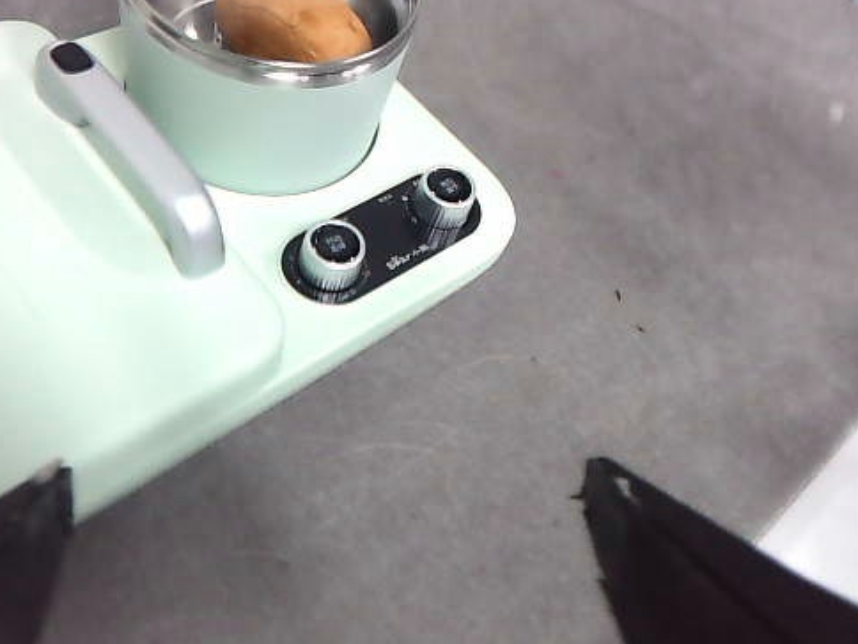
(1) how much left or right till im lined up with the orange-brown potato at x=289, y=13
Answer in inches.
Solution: 0.8 inches left
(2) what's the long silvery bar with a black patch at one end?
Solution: it looks like the handle on the lid of the mint green appliance.
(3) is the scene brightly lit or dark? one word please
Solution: bright
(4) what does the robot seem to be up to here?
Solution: it seems to be doing a cooking-type task with a small countertop appliance, though the exact step isn't clear.
